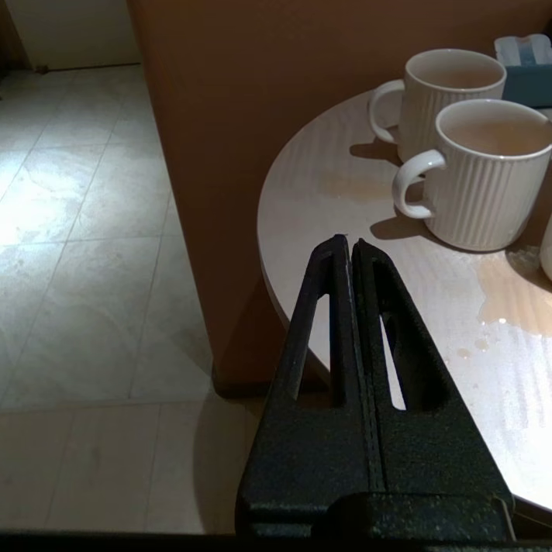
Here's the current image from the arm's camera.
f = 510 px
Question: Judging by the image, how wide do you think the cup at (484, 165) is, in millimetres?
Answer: 92 millimetres

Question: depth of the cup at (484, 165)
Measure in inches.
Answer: 14.8 inches

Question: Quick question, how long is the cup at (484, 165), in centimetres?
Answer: 13.1 centimetres

